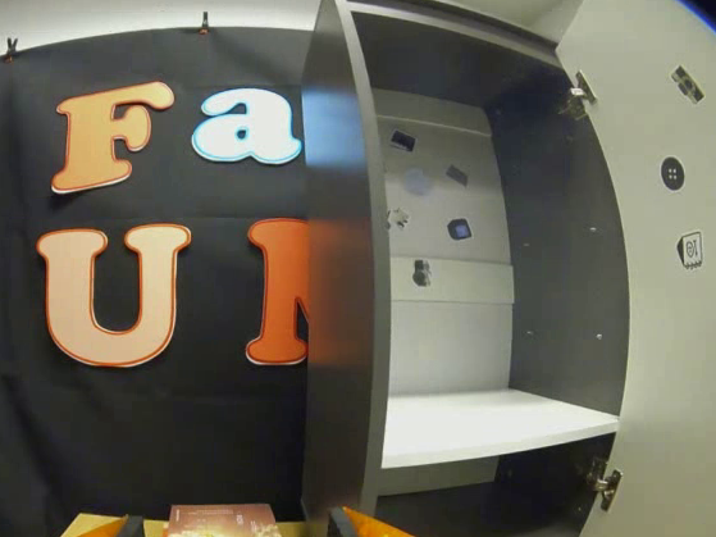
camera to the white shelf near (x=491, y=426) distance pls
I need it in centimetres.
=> 41.8
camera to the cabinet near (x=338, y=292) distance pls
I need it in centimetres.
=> 46.6
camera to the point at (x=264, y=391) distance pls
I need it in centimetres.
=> 69.6
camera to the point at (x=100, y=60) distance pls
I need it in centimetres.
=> 75.2
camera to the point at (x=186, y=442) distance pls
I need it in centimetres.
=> 64.9
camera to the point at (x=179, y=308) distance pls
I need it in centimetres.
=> 68.1
